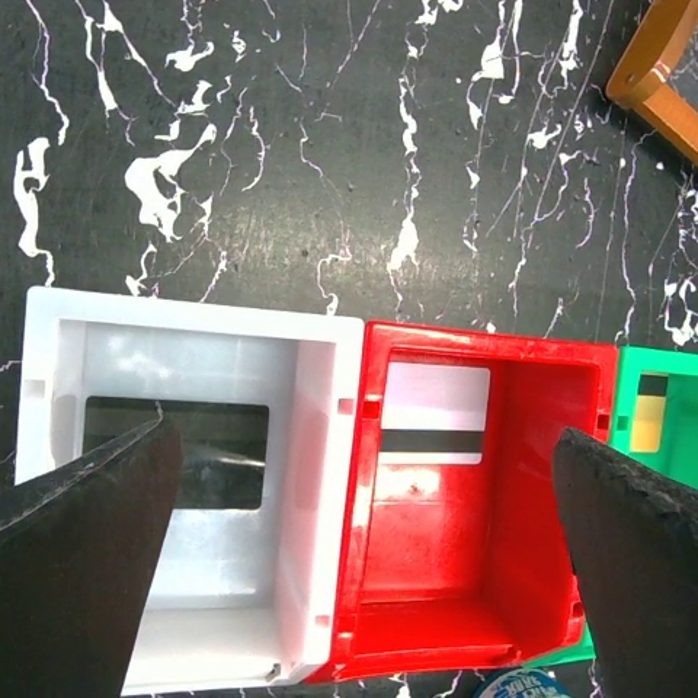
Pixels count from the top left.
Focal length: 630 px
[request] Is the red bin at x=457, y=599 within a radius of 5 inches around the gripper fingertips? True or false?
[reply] false
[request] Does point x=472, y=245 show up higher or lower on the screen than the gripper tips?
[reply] higher
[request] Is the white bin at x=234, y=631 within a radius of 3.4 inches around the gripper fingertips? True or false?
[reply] false
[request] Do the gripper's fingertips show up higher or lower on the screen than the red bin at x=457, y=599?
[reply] higher
